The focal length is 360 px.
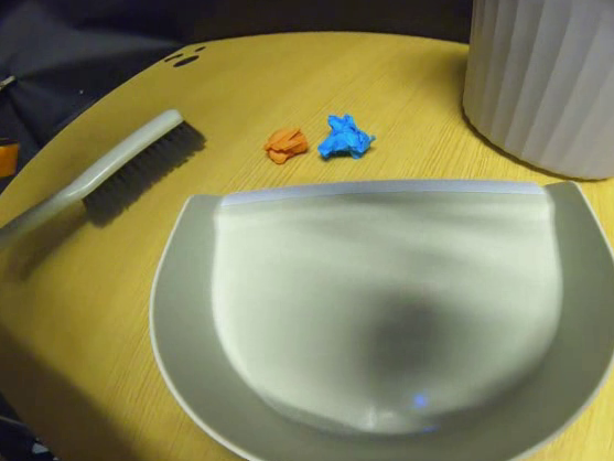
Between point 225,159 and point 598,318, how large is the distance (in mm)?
326

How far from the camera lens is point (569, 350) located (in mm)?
114

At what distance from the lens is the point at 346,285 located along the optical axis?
0.586ft

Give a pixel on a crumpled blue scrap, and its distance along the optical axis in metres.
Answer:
[345, 136], 0.286 metres

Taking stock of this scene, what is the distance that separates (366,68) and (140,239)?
0.347m

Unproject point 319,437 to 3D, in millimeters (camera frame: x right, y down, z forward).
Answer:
(1, 100, 129)

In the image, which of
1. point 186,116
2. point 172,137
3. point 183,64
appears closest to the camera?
point 172,137

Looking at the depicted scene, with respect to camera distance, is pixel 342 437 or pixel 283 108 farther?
pixel 283 108

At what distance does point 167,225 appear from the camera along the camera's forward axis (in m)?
0.293

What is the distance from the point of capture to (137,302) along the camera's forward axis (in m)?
0.247

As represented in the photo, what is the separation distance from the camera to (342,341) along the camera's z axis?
0.164 meters

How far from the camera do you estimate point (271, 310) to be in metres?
0.180

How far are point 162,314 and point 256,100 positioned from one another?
33.6cm

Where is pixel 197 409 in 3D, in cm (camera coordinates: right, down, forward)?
(-4.6, 7.4, 11.6)

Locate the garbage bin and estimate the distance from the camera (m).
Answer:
(575, 61), 0.151 m

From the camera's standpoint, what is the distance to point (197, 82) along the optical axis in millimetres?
510

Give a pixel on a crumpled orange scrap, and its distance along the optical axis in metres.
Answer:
(286, 145), 0.298 metres

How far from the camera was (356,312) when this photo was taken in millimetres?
170

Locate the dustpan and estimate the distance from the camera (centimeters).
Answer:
(388, 302), 16.9 centimeters

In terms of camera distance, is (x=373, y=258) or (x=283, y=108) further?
(x=283, y=108)

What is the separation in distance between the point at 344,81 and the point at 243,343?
1.185 ft
